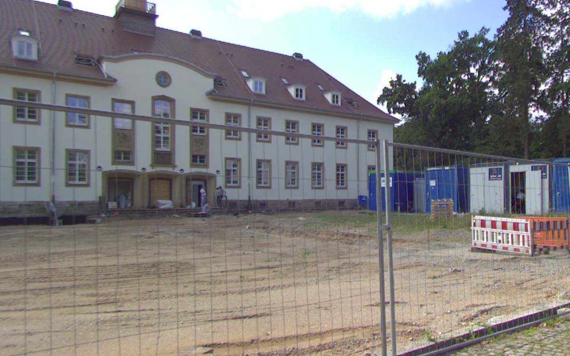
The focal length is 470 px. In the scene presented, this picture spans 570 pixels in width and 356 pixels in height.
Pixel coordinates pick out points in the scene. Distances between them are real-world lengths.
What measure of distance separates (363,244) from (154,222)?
17396 mm

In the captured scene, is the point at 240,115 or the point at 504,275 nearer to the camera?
the point at 504,275

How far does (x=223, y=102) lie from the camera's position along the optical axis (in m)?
41.1

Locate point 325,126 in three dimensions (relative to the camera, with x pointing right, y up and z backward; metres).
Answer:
(4.07, 4.89, -46.61)

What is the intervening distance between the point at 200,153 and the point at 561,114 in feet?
101

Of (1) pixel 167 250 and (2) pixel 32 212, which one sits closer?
(1) pixel 167 250

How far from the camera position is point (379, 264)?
42.0ft

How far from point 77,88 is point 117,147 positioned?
464 cm

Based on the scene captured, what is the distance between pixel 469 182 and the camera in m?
25.3

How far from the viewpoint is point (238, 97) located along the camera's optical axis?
41.2 m

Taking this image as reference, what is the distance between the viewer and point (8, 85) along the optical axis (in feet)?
110

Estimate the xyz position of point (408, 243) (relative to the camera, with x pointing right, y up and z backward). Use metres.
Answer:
(4.70, -2.43, -17.57)

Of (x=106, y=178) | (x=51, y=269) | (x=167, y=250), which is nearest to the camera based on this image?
(x=51, y=269)

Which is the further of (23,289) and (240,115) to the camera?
(240,115)

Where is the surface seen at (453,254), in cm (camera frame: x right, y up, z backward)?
(496, -216, -1333)

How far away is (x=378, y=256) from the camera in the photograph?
14.7 metres

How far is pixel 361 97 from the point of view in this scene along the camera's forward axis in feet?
173

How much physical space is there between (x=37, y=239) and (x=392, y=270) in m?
16.9

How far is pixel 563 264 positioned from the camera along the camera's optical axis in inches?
440

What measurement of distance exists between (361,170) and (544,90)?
65.8 feet

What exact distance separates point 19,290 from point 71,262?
12.6 feet

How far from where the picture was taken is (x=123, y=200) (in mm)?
38372

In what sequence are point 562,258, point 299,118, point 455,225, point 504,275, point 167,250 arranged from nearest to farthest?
point 504,275, point 562,258, point 167,250, point 455,225, point 299,118
